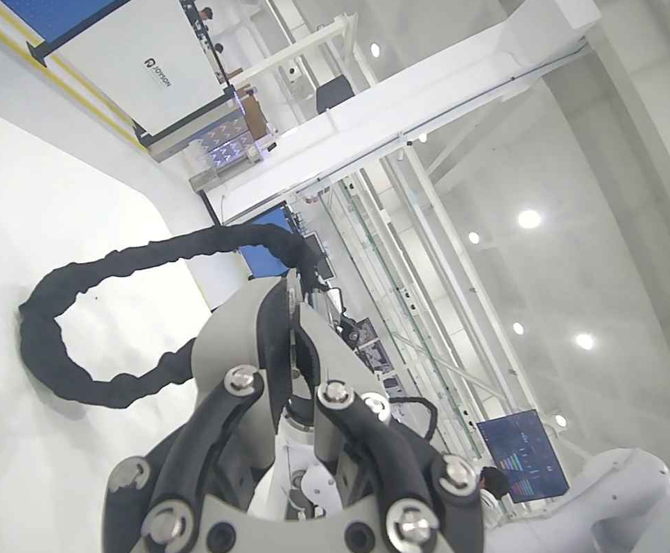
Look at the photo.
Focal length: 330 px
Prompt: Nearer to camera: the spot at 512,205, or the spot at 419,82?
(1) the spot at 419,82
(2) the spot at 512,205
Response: (1)

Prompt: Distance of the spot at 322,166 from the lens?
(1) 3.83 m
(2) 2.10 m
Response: (1)

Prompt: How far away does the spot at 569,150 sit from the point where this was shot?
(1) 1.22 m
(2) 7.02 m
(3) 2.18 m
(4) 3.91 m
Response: (4)

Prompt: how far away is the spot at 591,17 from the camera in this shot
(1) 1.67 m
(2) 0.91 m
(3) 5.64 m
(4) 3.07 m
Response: (4)

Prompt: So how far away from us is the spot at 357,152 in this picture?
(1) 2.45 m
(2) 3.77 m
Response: (2)

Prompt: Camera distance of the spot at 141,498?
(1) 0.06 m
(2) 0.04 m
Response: (1)

